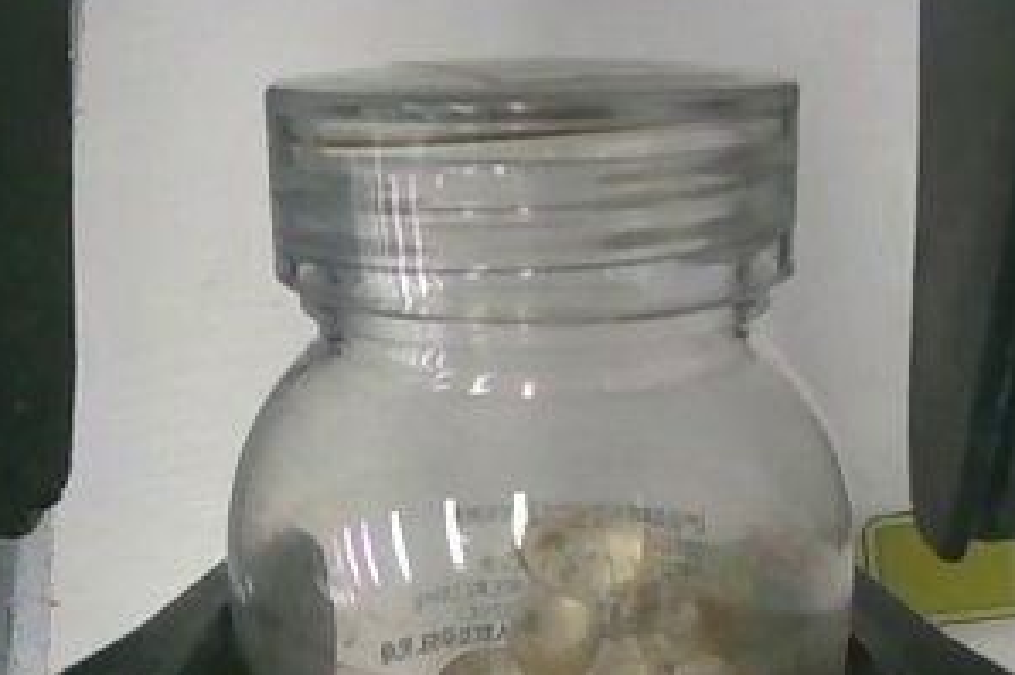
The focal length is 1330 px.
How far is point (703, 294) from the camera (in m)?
0.092
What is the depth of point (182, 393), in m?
0.374
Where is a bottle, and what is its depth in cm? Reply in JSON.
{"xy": [543, 513], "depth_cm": 9.2}
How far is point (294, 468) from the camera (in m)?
0.100
